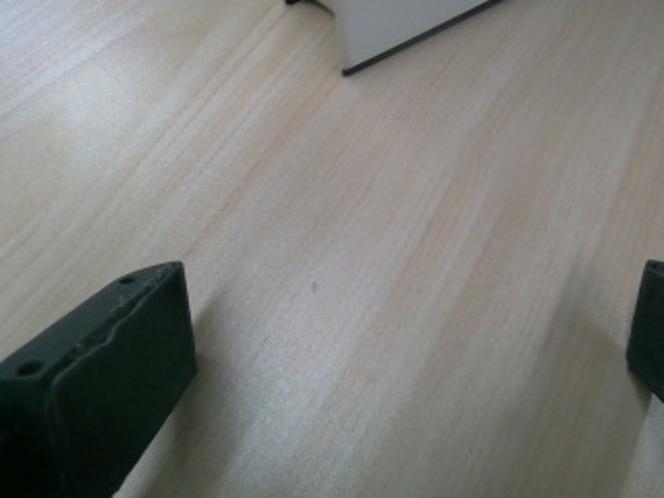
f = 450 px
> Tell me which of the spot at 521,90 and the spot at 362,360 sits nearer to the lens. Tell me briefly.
The spot at 362,360.
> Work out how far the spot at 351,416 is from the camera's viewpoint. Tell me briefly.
Estimated at 9.4 centimetres.
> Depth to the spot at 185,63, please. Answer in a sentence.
It's roughly 14.3 centimetres from the lens.
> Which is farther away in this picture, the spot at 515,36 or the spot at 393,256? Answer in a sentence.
The spot at 515,36 lies farther out.
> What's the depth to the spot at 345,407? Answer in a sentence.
That's 9.5 centimetres.
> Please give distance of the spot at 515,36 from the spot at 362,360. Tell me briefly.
Just about 11.4 centimetres.
